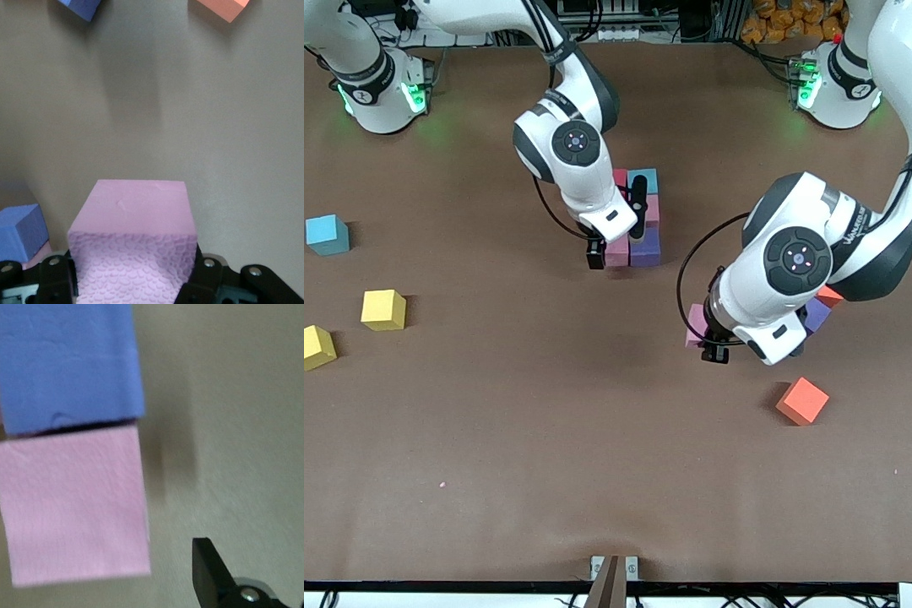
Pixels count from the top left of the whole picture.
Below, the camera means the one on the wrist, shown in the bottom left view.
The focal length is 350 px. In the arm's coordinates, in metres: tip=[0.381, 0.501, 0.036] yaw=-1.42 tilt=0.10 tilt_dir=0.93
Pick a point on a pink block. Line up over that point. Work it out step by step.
Pink block: pixel (71, 501)
Spot straight below the gripper: (91, 543)
Offset right in the image: about -0.005 m
Offset up in the image: about 0.027 m
Image right, in the arm's axes = (cos(yaw), sin(yaw)) = (cos(-1.42), sin(-1.42)) = (0.150, -0.989)
Image up, in the arm's axes = (-sin(yaw), cos(yaw)) = (0.989, 0.150)
Move = offset right * image right + offset up * image up = -0.005 * (0.150, -0.989) + 0.027 * (0.989, 0.150) = (0.026, 0.009) m
New position = tip + move = (0.381, 0.501) + (0.026, 0.009) = (0.407, 0.510) m
Distance to move = sqrt(0.026^2 + 0.009^2) = 0.028 m
Lined up to begin with (within 0.02 m)? 0.028 >= 0.02, so no
